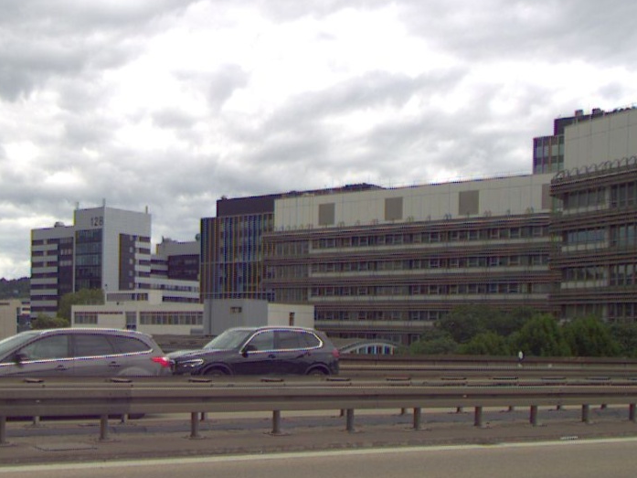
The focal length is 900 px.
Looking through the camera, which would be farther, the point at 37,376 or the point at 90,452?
the point at 37,376

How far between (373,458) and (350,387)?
2.70 meters

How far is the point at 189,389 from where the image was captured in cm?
1123

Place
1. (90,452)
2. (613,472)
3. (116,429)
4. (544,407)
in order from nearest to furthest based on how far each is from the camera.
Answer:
1. (90,452)
2. (613,472)
3. (116,429)
4. (544,407)

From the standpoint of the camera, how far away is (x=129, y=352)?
1456 cm

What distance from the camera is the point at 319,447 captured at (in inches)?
431

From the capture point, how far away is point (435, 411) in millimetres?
15188

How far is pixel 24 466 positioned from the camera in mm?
8266

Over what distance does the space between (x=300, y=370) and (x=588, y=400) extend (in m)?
6.29

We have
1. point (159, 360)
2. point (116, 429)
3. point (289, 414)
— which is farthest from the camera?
point (159, 360)

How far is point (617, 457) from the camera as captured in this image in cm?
1154

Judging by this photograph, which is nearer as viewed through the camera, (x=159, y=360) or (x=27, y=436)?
(x=27, y=436)

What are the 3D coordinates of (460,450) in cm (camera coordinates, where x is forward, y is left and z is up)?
(1124, -168, -247)

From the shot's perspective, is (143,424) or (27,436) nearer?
(27,436)

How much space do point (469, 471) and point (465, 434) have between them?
360 centimetres

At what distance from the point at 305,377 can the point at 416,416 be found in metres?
1.81

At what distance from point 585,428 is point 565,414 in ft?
4.12

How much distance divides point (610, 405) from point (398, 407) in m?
5.17

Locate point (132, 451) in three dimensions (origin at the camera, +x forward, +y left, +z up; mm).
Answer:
(9704, 2048, -2257)

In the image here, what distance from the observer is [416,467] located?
981 centimetres

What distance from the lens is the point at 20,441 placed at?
947 centimetres

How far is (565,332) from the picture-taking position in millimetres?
83840

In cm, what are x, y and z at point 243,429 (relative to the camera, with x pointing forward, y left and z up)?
(1171, 98, -238)
